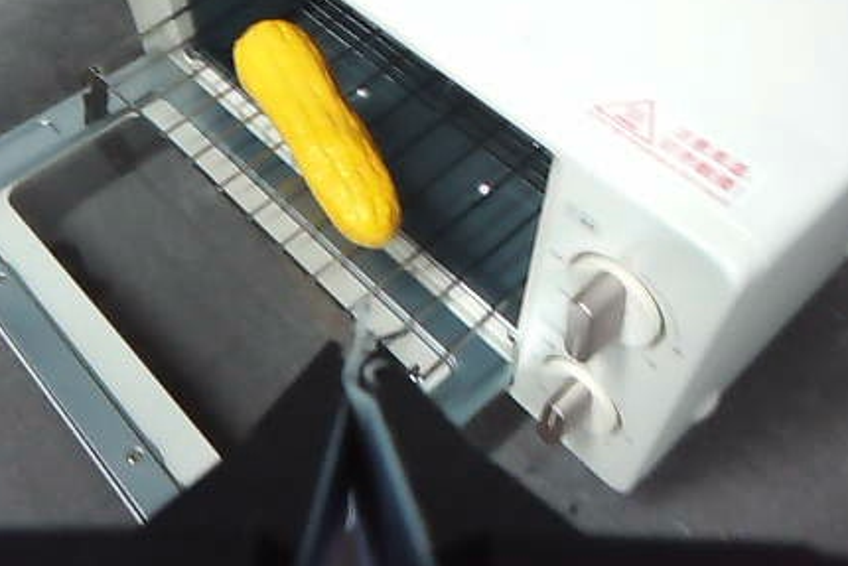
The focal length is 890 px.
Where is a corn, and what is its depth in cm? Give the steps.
Position in the image: (314, 129)
Opposite edges: (290, 153), (354, 111)
Span in pixels = sqrt((354 - 290)^2 + (153 - 111)^2) = 77 px
Physical span: about 3.5 cm
Depth = focal length * physical span / span in pixels = 890 * 3.5 / 77 = 40.5 cm
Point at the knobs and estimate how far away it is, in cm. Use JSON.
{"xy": [594, 304], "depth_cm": 27.9}
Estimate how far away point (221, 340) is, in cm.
46.1
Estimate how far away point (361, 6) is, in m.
0.318
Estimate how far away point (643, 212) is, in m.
0.258
